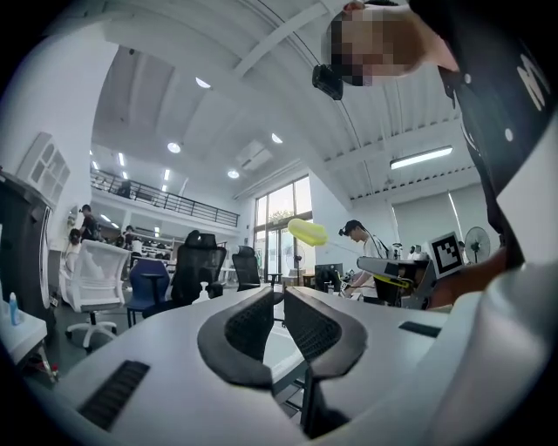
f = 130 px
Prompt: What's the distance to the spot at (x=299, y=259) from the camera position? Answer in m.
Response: 3.586m

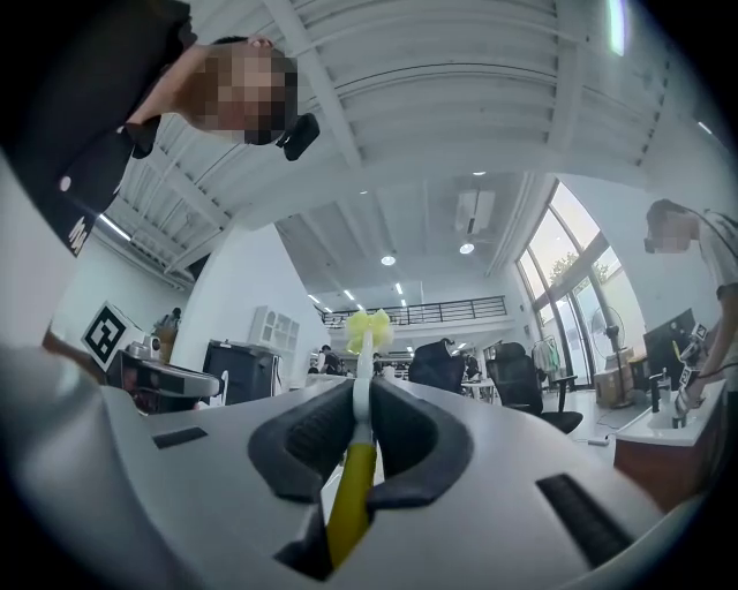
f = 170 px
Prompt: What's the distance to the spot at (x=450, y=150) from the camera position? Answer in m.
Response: 1.085m

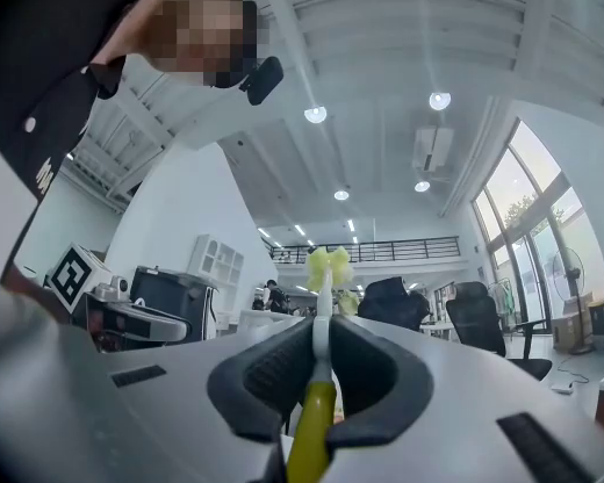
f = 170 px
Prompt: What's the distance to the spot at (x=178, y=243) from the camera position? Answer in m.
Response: 2.385m

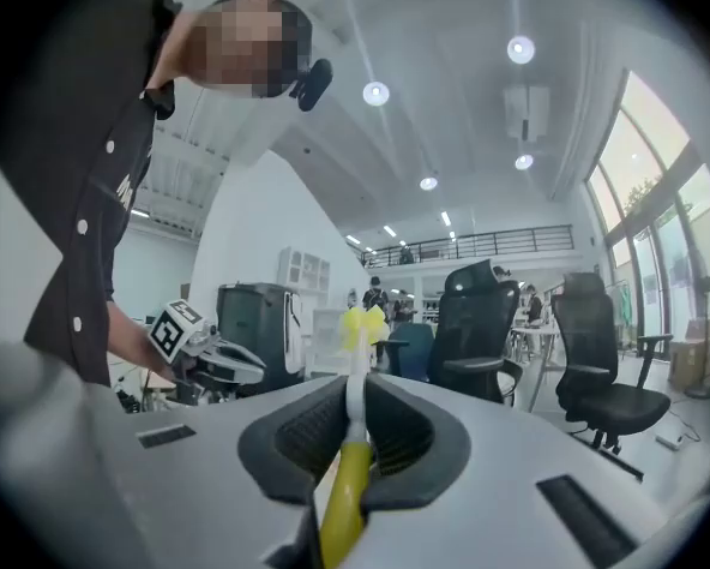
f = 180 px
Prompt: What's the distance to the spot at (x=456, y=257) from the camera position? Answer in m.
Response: 5.380m

